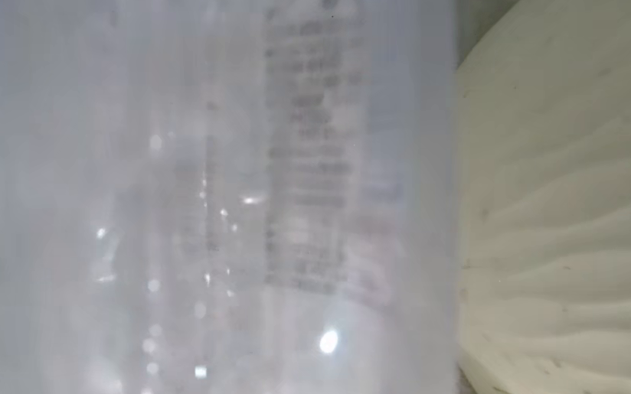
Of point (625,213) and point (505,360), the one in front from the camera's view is point (625,213).
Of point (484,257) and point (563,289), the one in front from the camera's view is point (563,289).
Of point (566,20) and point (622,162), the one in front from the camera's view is point (622,162).
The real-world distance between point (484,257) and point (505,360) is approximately 36 mm.
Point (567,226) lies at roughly 162 mm from the camera.
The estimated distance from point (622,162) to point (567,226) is 22 mm.
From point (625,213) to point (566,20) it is 60 mm.
